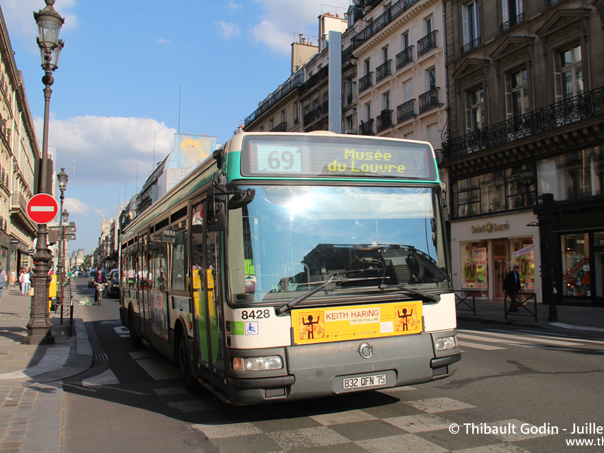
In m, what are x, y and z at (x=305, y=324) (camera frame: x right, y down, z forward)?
(0.03, 0.87, 5.05)

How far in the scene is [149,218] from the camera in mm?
10244

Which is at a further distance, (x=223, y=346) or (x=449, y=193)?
(x=449, y=193)

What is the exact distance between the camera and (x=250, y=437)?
4952 millimetres

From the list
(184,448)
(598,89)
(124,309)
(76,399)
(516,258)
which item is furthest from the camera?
(516,258)

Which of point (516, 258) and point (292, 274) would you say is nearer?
point (292, 274)

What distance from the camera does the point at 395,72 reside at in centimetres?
3383

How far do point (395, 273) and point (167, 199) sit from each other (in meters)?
4.45

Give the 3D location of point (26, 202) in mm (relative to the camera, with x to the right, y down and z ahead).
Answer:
(-26082, -2242, 54106)

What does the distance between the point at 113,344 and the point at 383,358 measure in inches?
365

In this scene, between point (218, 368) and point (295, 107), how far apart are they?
45.3 m

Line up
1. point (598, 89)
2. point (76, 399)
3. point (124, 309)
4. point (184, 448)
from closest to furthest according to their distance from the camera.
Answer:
point (184, 448), point (76, 399), point (124, 309), point (598, 89)

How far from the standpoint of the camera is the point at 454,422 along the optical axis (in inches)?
203

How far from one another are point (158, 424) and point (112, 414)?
78 cm

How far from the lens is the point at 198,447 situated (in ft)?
15.6

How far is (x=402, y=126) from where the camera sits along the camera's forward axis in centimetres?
3304

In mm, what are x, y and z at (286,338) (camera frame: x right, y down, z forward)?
(-135, 987, 4991)

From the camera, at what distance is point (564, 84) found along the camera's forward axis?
21.7m

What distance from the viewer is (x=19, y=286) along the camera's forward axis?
42719 mm

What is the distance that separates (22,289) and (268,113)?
2926 cm

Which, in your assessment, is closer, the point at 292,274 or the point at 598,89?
the point at 292,274

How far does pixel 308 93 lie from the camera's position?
150 ft

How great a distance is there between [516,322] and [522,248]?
9.03m
